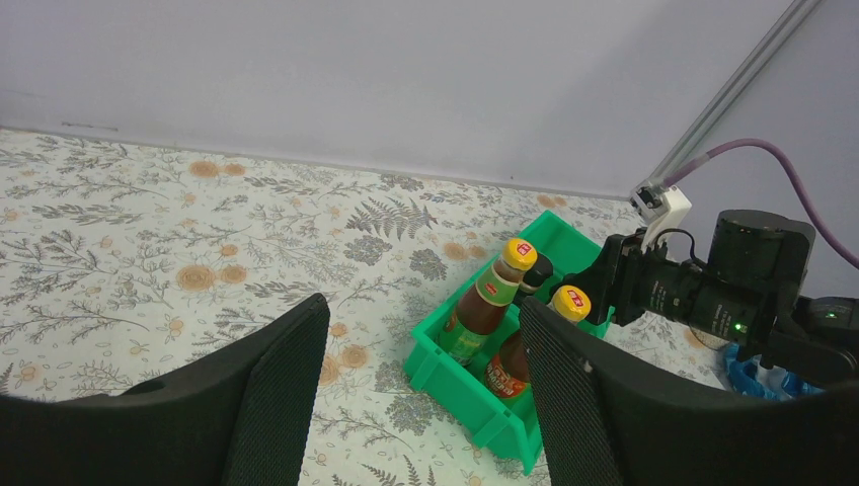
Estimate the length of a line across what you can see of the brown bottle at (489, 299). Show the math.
True size ≈ 4.3 cm
Edge pixels: (472, 286), (505, 311)
Size in pixels = √((505 − 472)² + (311 − 286)²) = 41 px
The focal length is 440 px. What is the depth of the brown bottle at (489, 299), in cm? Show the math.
Depth = focal length × true size ÷ size in pixels = 440 × 4.3 ÷ 41 = 46.1 cm
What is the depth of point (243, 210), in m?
0.60
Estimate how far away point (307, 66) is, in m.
0.62
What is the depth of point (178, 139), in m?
0.64
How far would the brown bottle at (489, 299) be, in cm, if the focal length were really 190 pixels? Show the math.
Depth = focal length × true size ÷ size in pixels = 190 × 4.3 ÷ 41 = 19.9 cm
